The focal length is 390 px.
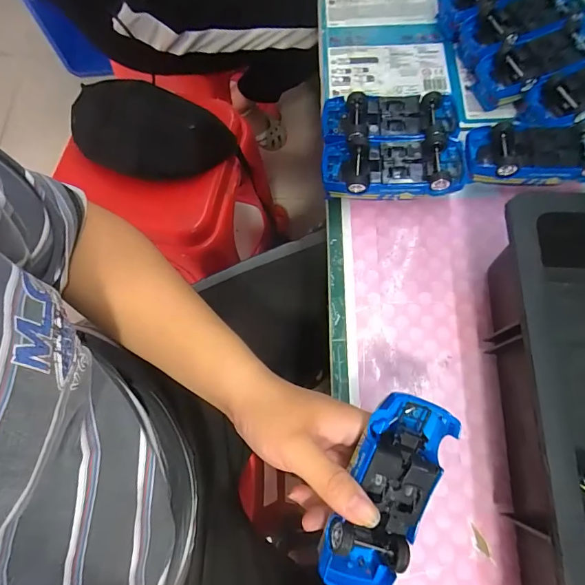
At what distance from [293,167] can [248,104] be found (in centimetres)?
38.4

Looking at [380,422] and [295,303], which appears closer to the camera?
[380,422]

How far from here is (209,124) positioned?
0.607m

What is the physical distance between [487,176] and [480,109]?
0.118m

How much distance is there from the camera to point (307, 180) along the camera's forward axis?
53.84 inches

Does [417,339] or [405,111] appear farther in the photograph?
[405,111]

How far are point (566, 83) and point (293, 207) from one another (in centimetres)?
98.7

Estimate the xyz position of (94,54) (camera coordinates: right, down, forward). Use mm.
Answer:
(-635, -763, 1243)

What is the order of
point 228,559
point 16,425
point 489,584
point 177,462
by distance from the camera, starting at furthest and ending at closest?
point 228,559, point 177,462, point 489,584, point 16,425

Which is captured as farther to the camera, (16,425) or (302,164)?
(302,164)

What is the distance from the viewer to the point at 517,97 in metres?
0.424

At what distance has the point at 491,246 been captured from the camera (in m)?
0.382

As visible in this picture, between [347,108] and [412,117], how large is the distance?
0.066 meters

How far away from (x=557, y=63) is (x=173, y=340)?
0.499 metres

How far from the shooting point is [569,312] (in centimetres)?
34.6

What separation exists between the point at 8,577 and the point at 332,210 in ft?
1.163

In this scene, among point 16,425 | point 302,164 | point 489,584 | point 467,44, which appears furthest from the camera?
point 302,164

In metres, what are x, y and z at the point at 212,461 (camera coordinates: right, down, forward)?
(-0.091, 0.191, 0.438)

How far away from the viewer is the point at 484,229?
386 mm

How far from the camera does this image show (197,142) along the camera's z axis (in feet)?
2.092

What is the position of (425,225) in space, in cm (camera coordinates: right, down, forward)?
(13.3, -6.7, 38.6)

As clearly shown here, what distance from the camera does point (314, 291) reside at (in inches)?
18.55

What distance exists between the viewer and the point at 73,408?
0.263m
